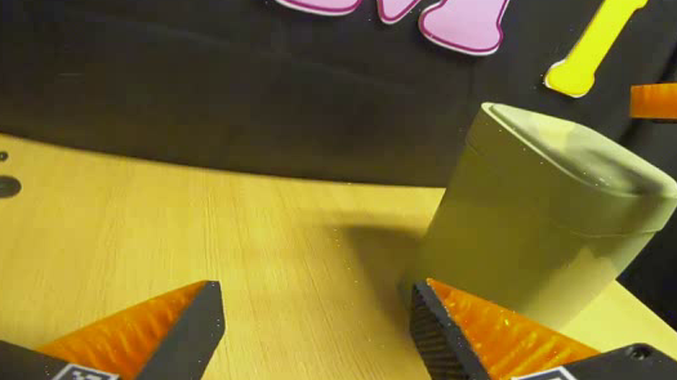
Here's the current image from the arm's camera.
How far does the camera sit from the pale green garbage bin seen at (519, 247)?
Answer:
~34 centimeters
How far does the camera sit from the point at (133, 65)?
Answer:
~41 centimeters
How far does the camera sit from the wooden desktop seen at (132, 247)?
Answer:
~42 centimeters
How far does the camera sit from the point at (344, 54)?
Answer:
~48 centimeters
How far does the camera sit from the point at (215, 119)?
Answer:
~51 centimeters
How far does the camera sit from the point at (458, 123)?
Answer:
~63 centimeters
